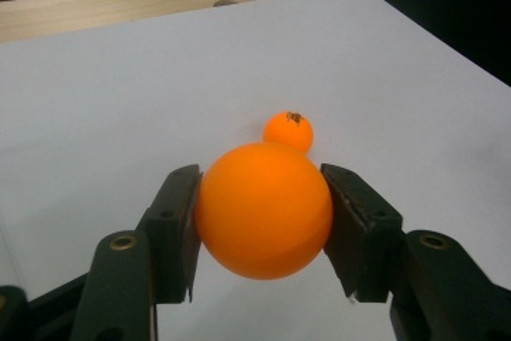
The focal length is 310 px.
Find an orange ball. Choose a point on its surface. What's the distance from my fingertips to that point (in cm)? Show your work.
Where the fingertips would meet: pixel (256, 191), depth ~ 11.4 cm
Orange ball: pixel (264, 203), depth ~ 6.7 cm
Forward = object depth - fingertip depth = 6.7 - 11.4 = -4.7 cm
Right of the fingertips ~ -0.2 cm
Down from the fingertips ~ 0.0 cm
Distance = sqrt(forward**2 + right**2 + down**2) = sqrt((-4.7)**2 + (-0.2)**2 + 0.0**2) = 4.7 cm
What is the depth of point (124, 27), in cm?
31.5
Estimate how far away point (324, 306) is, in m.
0.20
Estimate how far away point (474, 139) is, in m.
0.33
